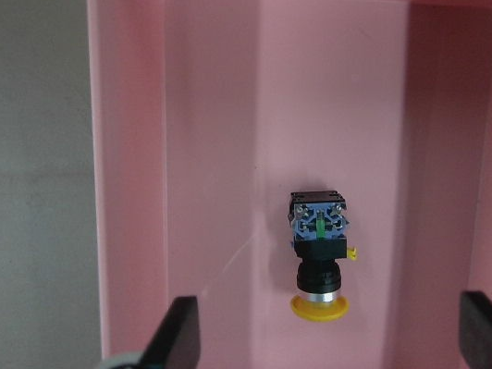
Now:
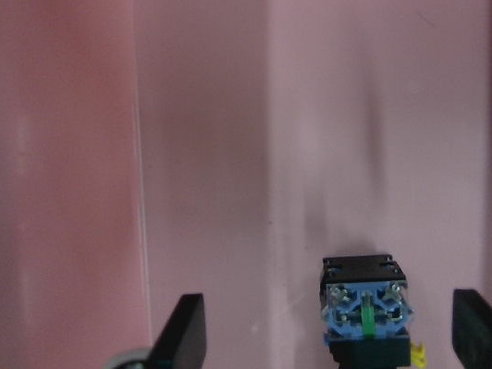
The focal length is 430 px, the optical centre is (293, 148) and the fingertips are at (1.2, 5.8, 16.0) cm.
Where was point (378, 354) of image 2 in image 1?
[326, 250]
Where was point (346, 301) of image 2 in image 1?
[306, 215]
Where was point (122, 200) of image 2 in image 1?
[154, 148]
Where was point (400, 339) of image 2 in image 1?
[340, 240]
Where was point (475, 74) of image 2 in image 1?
[396, 72]
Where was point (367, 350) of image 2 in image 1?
[319, 247]
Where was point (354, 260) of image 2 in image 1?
[312, 193]
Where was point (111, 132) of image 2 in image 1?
[150, 100]
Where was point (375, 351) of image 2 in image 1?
[323, 248]
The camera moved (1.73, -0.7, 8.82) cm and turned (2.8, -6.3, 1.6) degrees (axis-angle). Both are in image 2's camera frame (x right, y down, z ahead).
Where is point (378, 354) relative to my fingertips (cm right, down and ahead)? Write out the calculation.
Match in image 1: (326, 250)
Lens distortion: small
Without the rotation = (326, 250) rotated by (-2.8, 6.3, -1.6) degrees = (378, 273)
Shift in y = 273 - 354 = -81 px
Pixels from centre = 273 - 148 = 125 px
Depth = (focal length * move down - pixels from centre * move ahead) / shift = (430 * (-0.7) - 125 * 8.82) / (-81) = (-301 - 1102.5) / (-81) = -1403.5 / (-81) = 17.3 cm
Right of the camera = (x - centre x) * depth / focal length = (378 - 293) * 17.3 / 430 = 3.4 cm
Down from the camera = (y - centre y) * depth / focal length = (354 - 148) * 17.3 / 430 = 8.3 cm
Offset = (right, down, depth) - fingertips = (3.4, 8.3, 17.3) - (1.2, 5.8, 16.0) = (2.2, 2.5, 1.3) cm
Would the fingertips close on that exact spot? no
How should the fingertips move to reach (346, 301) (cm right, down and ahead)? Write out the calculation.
Match in image 1: (306, 215)
Lens distortion: small
Without the rotation = (306, 215) rotated by (-2.8, 6.3, -1.6) degrees = (356, 236)
Shift in y = 236 - 301 = -65 px
Pixels from centre = 236 - 148 = 88 px
Depth = (focal length * move down - pixels from centre * move ahead) / shift = (430 * (-0.7) - 88 * 8.82) / (-65) = (-301 - 776.16) / (-65) = -1077.16 / (-65) = 16.6 cm
Right of the camera = (x - centre x) * depth / focal length = (346 - 293) * 16.6 / 430 = 2.0 cm
Down from the camera = (y - centre y) * depth / focal length = (301 - 148) * 16.6 / 430 = 5.9 cm
Offset = (right, down, depth) - fingertips = (2.0, 5.9, 16.6) - (1.2, 5.8, 16.0) = (0.8, 0.1, 0.6) cm
Would the fingertips close on that exact spot? maybe
